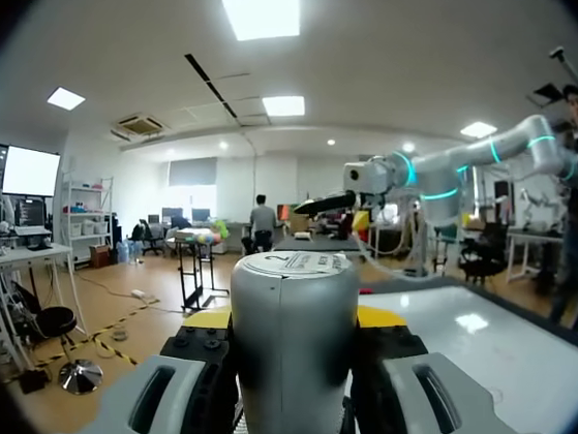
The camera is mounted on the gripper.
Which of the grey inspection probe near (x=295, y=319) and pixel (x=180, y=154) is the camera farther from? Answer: pixel (x=180, y=154)
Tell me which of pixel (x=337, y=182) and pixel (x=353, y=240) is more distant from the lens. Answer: pixel (x=337, y=182)
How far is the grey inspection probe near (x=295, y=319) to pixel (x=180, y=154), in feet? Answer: 18.1
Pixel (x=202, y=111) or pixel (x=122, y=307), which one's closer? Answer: pixel (x=122, y=307)
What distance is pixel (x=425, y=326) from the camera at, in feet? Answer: 1.1
